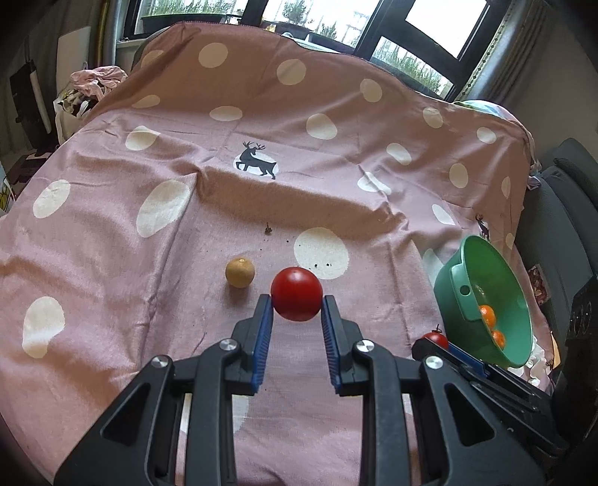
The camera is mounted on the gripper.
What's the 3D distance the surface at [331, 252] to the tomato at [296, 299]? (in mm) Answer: 163 mm
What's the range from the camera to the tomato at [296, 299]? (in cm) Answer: 11.2 cm
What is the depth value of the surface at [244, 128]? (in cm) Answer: 38.1 cm
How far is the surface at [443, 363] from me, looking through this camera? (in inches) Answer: 2.5 in
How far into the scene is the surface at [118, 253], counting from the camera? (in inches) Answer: 6.8 in
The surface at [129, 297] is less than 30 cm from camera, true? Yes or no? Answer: yes
